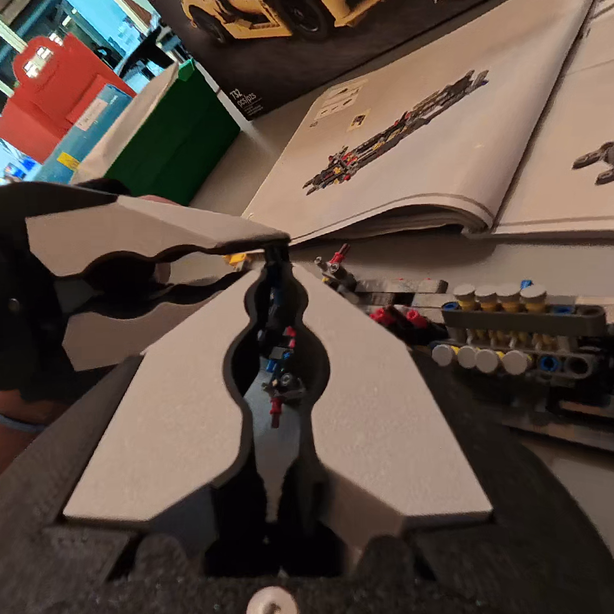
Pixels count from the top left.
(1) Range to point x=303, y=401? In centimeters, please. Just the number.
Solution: 24.5
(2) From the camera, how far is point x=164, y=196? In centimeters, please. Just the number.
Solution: 54.5
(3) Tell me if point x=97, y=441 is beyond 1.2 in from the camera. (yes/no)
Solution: yes
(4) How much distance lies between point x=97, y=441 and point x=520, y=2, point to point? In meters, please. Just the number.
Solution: 0.366
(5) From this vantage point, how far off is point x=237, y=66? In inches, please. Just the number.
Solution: 20.1
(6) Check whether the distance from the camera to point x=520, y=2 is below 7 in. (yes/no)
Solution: no
